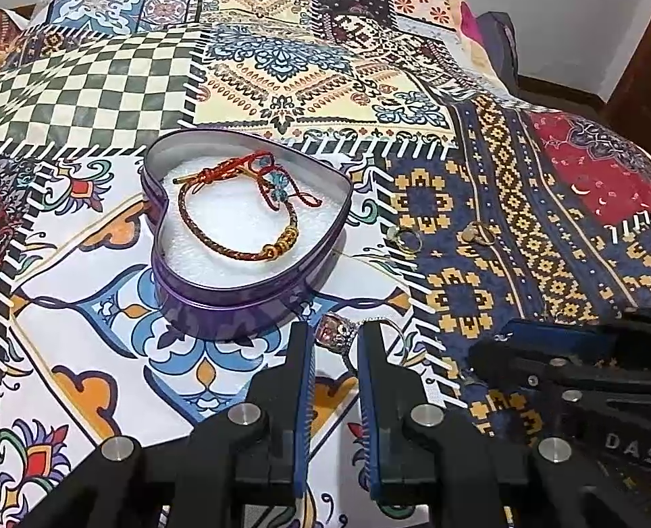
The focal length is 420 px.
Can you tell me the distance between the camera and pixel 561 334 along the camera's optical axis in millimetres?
171

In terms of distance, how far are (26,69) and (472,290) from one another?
0.37 meters

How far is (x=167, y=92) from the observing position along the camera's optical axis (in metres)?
0.24

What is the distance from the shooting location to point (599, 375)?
0.382ft

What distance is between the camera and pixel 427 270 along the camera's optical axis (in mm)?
215

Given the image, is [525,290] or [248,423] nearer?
[248,423]

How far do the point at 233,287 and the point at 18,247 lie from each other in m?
0.12

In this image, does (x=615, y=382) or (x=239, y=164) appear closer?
(x=615, y=382)

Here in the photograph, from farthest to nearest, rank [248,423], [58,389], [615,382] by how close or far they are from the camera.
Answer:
[58,389], [615,382], [248,423]

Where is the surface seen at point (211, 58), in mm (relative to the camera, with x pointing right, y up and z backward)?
(-80, 140, -252)

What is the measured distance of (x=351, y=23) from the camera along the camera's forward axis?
0.55 meters

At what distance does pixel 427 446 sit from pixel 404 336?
0.11 meters

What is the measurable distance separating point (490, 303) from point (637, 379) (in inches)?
4.19

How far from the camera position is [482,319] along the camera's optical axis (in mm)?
203

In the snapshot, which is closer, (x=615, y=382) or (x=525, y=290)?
(x=615, y=382)

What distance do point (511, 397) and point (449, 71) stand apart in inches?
20.78

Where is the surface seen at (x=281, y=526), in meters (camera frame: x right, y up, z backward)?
(-0.015, -0.088, -0.118)

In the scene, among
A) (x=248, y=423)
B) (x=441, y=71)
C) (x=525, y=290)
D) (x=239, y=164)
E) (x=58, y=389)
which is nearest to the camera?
(x=248, y=423)

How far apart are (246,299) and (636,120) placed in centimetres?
218.4

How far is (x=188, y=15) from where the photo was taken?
47.5 cm

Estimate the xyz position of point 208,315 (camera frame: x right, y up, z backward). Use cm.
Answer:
(-4.4, -2.0, -15.0)

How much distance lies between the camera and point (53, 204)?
0.607 feet

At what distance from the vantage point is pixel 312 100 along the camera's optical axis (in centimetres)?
24.8
